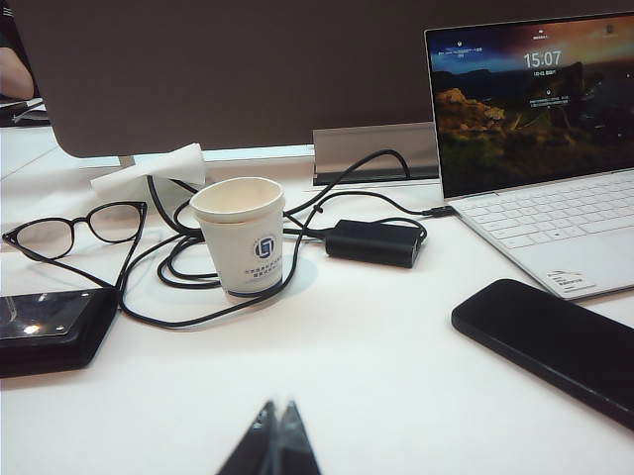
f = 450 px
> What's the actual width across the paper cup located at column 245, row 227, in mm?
I'd put it at 64 millimetres.
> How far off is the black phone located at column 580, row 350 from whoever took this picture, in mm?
I'd estimate 306 millimetres.
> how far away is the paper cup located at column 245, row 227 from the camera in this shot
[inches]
That's 13.6 inches.
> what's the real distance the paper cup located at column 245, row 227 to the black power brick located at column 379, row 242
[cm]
I'd say 14.5 centimetres.
